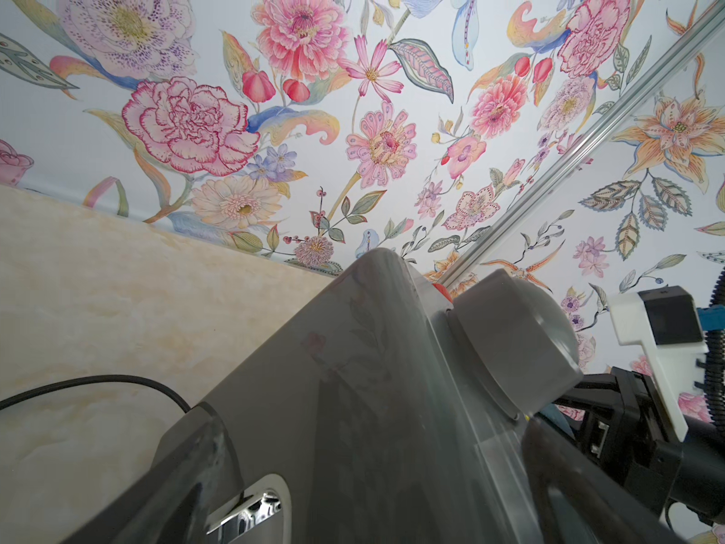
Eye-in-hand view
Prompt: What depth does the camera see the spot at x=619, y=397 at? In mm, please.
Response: Approximately 227 millimetres.

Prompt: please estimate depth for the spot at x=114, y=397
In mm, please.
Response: Approximately 301 millimetres.

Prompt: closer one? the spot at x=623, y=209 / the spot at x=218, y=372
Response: The spot at x=218, y=372.

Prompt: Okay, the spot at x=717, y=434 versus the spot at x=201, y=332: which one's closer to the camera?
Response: The spot at x=717, y=434.

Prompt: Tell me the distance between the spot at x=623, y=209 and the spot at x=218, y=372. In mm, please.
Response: Approximately 886 millimetres.

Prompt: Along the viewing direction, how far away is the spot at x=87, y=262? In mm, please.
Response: Approximately 371 millimetres.

